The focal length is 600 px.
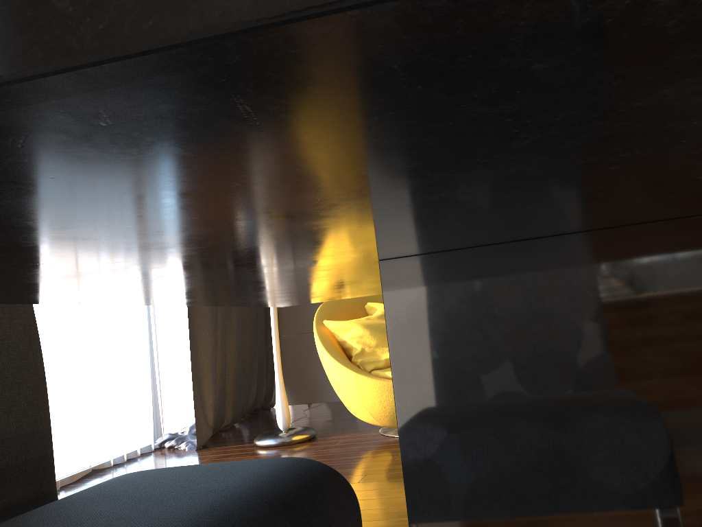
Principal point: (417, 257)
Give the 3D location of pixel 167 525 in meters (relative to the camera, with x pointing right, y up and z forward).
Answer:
(-0.24, -0.26, 0.58)

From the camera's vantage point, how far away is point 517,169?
0.29m

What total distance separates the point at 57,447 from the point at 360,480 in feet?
5.99

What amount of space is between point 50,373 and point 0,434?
2.83 m

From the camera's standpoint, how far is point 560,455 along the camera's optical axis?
0.55 m

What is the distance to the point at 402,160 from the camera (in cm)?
25

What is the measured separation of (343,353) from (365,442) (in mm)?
543

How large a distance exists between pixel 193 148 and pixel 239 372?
511 centimetres

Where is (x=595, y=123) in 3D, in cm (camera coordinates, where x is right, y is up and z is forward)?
(7, 5, 23)

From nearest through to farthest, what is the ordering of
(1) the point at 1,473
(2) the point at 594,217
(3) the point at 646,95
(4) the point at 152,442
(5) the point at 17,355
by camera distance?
(3) the point at 646,95, (2) the point at 594,217, (1) the point at 1,473, (5) the point at 17,355, (4) the point at 152,442

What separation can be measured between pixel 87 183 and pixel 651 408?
0.48 metres

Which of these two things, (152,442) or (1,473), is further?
(152,442)

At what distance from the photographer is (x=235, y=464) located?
84 centimetres

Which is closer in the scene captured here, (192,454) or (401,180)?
(401,180)

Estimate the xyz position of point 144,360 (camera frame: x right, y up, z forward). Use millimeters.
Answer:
(-1893, -715, 4189)

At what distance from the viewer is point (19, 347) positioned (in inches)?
35.1

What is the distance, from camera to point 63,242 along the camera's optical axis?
0.33 metres

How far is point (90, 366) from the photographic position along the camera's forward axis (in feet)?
12.0

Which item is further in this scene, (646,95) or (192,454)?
(192,454)

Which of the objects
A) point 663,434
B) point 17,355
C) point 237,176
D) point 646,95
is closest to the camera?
point 646,95

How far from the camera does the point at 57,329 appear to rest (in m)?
3.37

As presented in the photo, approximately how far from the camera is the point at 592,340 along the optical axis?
0.55m

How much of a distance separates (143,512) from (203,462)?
3.20 m
